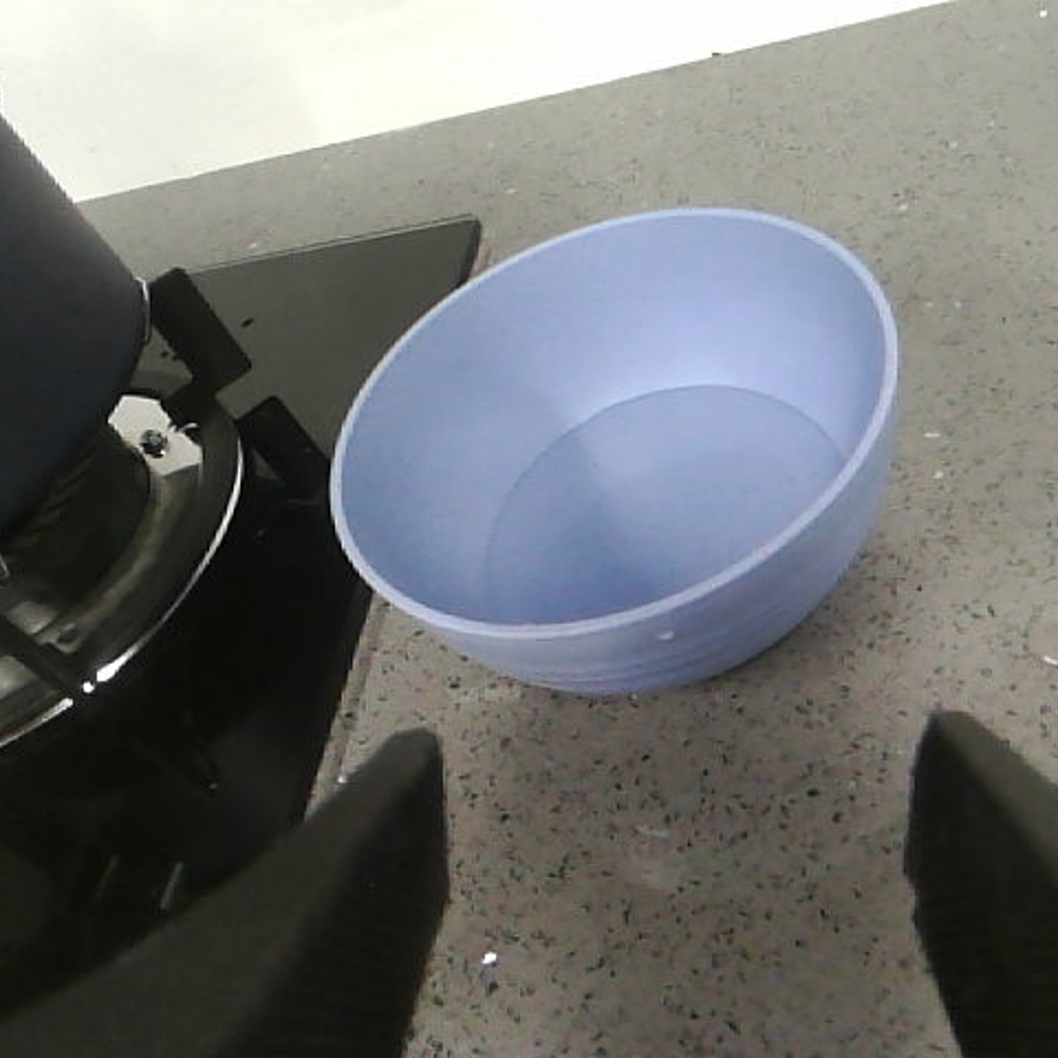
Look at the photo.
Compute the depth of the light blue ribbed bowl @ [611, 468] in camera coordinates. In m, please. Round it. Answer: 0.34 m.
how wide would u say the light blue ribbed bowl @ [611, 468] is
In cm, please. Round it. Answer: 14 cm.
